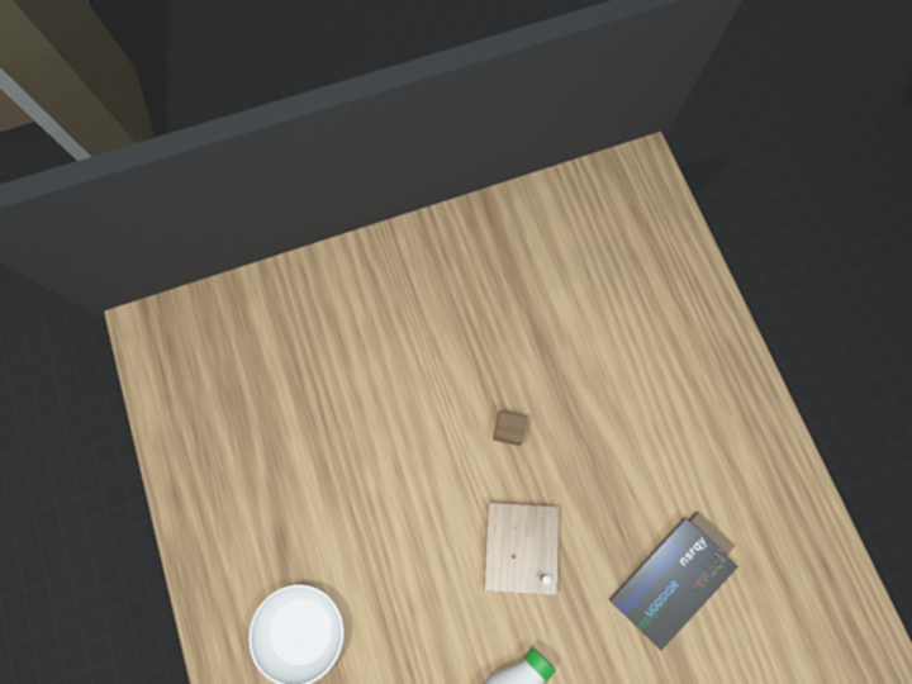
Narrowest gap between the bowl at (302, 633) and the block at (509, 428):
22.4cm
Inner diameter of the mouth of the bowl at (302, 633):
8.6cm
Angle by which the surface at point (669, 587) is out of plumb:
80°
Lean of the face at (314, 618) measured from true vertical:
90°
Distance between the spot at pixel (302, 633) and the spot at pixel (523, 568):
22.7cm
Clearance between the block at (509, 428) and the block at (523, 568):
6.0cm
